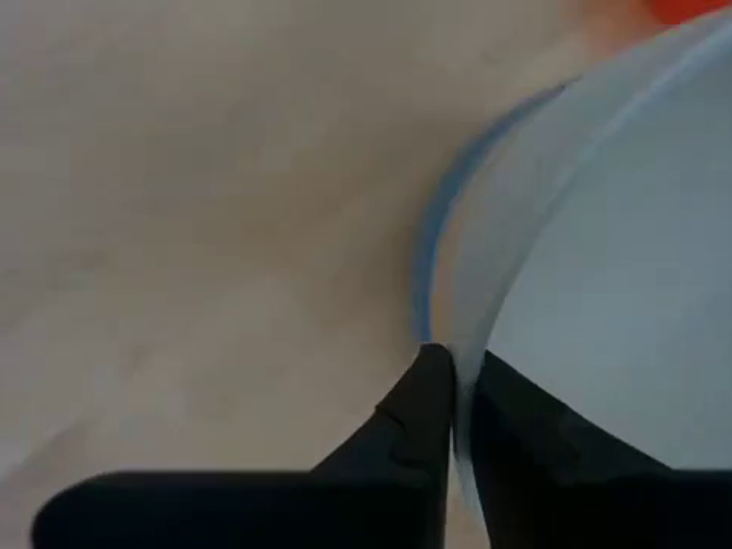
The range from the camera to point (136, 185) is 20.3 cm.
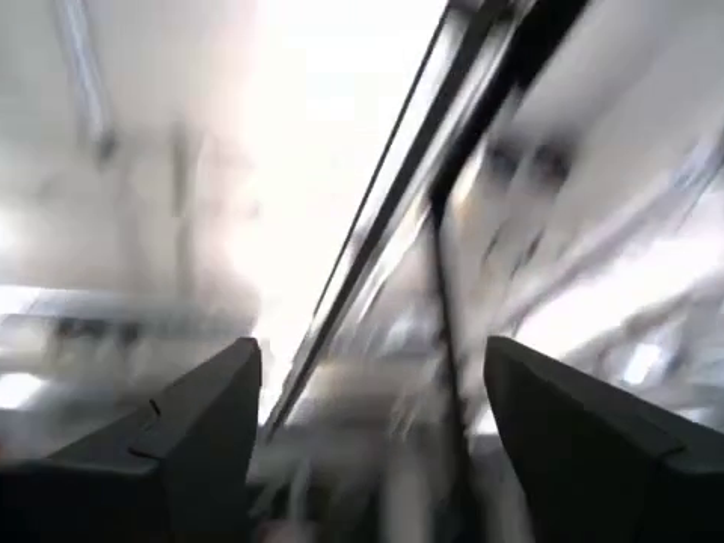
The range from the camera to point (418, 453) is 518.1 cm.
